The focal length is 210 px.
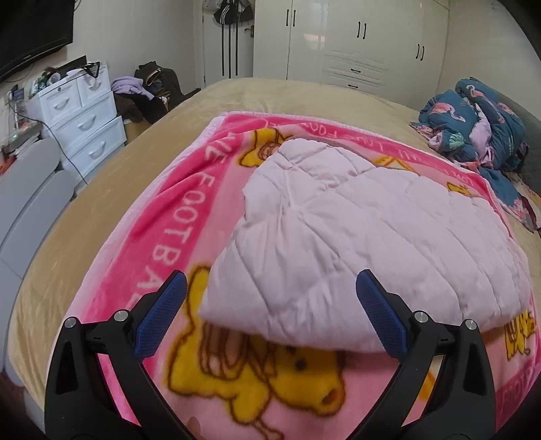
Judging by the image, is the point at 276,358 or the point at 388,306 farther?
the point at 276,358

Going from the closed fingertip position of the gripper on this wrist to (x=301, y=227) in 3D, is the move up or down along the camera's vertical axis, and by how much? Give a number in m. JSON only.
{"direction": "up", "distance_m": 0.024}

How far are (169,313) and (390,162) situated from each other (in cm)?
59.1

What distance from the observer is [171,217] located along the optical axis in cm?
30.7

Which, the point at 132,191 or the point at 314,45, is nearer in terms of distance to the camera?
the point at 132,191

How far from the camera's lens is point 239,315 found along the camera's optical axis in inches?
5.92

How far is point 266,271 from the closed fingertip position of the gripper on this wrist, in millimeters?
28

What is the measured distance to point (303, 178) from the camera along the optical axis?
25.2 centimetres

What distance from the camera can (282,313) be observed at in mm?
147

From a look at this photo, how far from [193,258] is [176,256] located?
0.085ft

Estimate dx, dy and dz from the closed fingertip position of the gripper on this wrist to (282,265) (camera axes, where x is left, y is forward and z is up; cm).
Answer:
(-1.0, 3.1, -0.5)

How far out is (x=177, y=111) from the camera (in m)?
0.723

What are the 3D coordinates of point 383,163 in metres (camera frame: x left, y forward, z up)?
(-0.302, 0.486, 0.139)

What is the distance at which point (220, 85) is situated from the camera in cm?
108.0

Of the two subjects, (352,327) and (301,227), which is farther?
(301,227)

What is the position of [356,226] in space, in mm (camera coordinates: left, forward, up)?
(-82, 187, -11)

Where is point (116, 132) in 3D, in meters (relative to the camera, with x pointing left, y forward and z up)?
(1.009, 1.012, 0.543)

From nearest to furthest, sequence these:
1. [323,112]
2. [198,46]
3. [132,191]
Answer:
[132,191] < [323,112] < [198,46]

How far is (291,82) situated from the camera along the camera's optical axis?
1260 mm

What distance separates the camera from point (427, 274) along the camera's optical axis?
0.486ft

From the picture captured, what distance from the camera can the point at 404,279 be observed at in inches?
5.81

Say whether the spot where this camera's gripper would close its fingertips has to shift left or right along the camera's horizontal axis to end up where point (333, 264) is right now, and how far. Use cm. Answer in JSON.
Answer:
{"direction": "right", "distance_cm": 5.1}

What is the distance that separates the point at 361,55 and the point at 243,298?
266.6 centimetres

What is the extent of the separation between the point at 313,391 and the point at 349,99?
1.323 meters

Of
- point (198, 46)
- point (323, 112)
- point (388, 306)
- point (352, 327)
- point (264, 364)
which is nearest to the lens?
point (388, 306)

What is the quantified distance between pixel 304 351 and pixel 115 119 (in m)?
1.504

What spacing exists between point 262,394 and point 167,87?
2083 millimetres
